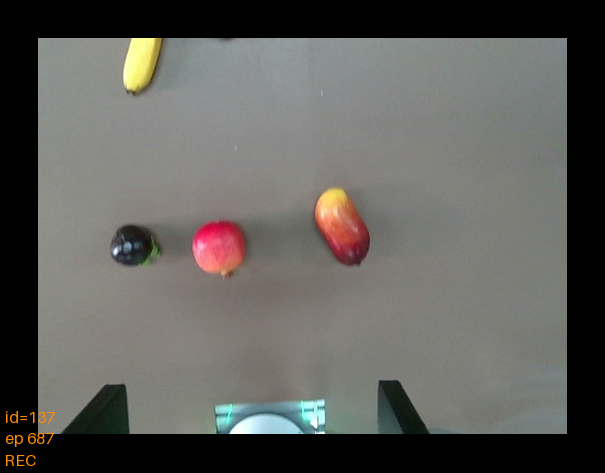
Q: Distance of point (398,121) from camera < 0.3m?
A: no
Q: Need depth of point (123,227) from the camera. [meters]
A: 0.651
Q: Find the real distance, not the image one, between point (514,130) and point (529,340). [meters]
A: 0.371
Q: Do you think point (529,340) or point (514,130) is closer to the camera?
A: point (514,130)
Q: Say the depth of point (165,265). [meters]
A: 0.675
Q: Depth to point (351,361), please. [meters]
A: 0.752
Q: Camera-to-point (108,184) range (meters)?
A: 0.630
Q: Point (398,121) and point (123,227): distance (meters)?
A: 0.451
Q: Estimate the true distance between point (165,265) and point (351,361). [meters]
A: 0.361
